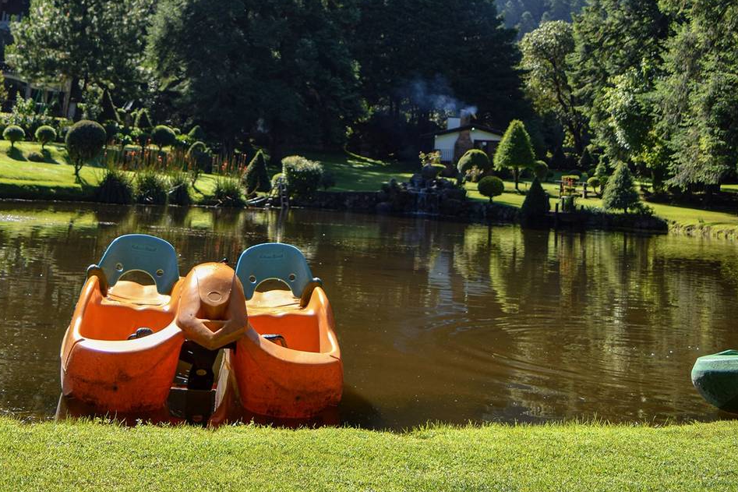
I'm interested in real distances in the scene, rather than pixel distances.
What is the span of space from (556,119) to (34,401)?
67304 millimetres

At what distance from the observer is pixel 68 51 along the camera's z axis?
46321mm

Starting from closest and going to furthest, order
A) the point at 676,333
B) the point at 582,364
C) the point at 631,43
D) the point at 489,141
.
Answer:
1. the point at 582,364
2. the point at 676,333
3. the point at 631,43
4. the point at 489,141

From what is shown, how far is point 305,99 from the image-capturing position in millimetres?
56047

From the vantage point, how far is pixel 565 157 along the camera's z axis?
64435 millimetres

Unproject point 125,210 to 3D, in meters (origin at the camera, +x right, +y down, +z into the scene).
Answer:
(-8.59, -1.26, 29.57)

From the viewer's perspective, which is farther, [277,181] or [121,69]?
[121,69]

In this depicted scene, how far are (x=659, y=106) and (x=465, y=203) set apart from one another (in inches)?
391

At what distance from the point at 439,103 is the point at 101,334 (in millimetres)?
57974

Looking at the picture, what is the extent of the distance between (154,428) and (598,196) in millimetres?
42437

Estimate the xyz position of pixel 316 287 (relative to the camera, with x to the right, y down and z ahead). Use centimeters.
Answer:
(-57, 44, 902)

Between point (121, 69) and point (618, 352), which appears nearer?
point (618, 352)

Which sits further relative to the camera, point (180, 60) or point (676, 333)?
point (180, 60)

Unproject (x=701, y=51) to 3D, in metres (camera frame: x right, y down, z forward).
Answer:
(13.97, -8.15, 35.25)

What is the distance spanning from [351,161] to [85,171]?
90.1ft

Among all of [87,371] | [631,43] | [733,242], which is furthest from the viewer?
[631,43]

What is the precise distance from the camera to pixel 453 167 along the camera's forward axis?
55.0 meters

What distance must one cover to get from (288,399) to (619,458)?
9.16 feet

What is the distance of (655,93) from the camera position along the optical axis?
1546 inches

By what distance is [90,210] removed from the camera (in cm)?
2834

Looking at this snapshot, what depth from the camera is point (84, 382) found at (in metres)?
6.80

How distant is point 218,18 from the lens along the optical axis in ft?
165

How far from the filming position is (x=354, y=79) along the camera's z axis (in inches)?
2237
